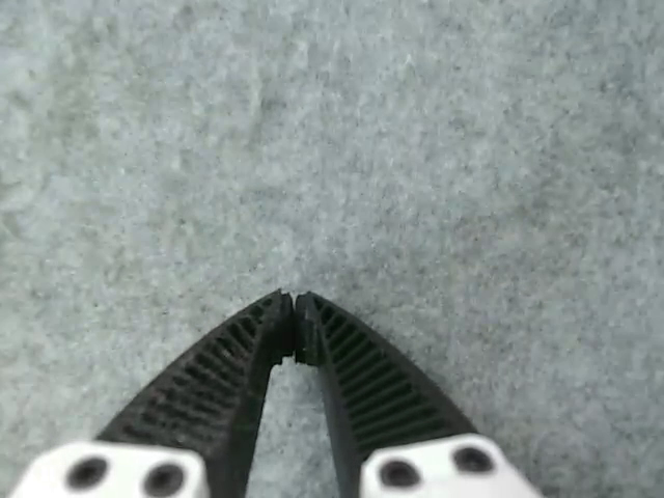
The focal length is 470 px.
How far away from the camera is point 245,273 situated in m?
0.129

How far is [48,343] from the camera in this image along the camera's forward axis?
13.0cm

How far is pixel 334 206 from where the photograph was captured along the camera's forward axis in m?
0.129

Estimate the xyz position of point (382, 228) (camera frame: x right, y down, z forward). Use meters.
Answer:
(0.015, -0.004, 0.129)

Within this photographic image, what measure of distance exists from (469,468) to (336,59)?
0.337 ft

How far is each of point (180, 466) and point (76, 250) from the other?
0.079m

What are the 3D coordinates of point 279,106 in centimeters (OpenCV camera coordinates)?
(-1.3, -3.7, 12.9)

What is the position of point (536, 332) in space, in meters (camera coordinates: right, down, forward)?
(0.057, 0.024, 0.128)

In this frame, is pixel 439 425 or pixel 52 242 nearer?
pixel 439 425

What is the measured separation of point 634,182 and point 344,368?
93 millimetres

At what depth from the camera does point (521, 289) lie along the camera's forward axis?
0.128m

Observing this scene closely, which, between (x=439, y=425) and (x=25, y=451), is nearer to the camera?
(x=439, y=425)

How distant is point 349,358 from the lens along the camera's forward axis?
0.105 m

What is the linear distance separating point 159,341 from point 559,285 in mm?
110

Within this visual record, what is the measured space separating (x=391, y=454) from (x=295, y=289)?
0.058 m

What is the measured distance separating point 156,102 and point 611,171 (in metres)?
0.125

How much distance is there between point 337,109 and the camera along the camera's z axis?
0.129m

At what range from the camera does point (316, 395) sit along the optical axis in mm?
128

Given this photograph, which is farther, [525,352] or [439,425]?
[525,352]

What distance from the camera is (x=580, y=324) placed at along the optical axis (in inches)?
5.02

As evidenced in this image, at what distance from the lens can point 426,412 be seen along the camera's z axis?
0.309ft
